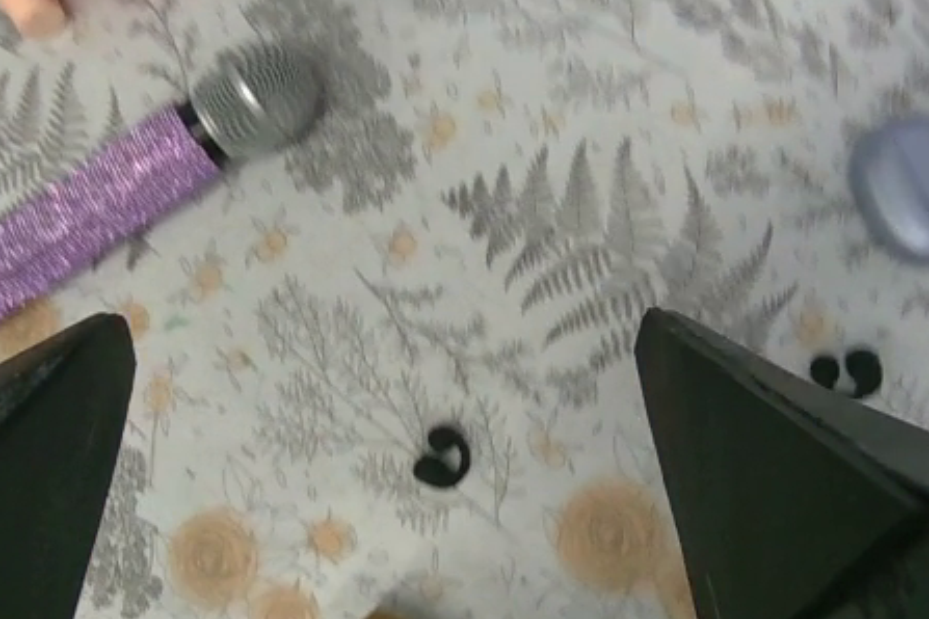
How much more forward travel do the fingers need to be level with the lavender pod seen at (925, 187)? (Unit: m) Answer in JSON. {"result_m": 0.158}
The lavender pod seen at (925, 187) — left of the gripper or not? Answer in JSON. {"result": false}
